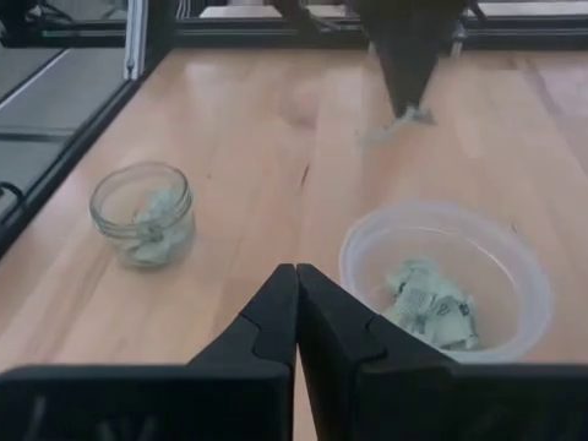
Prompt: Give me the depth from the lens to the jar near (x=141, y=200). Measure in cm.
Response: About 29.8 centimetres.

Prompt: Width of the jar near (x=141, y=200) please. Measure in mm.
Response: My estimate is 64 millimetres.

